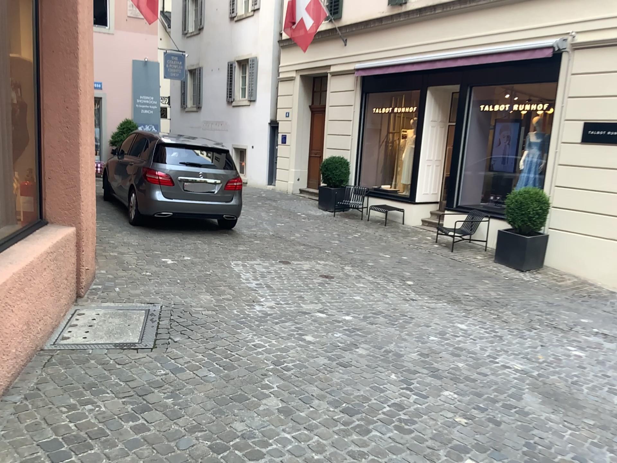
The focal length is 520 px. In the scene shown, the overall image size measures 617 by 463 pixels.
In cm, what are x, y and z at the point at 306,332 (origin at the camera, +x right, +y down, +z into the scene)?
(2, 83, 426)

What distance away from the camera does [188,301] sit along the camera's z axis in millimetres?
4719

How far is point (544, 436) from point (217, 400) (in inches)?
75.4

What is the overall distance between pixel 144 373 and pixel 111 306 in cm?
141

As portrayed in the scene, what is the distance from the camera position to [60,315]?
3957 millimetres

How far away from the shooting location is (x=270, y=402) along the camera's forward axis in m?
2.96

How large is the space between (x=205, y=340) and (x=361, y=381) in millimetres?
1208

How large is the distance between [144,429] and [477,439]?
1787 millimetres

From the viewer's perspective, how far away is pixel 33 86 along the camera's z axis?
425 centimetres

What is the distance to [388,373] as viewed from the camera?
11.9ft

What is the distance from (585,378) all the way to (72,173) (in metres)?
4.57

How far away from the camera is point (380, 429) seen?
2824mm

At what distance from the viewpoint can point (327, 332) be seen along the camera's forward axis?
4.34 metres

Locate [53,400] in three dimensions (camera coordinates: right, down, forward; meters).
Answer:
(-1.34, 0.90, 2.76)

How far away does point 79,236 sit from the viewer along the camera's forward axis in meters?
4.57

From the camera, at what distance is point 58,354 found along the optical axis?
11.1 feet

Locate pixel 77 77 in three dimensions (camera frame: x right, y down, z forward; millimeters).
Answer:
(-1876, -1281, 4277)
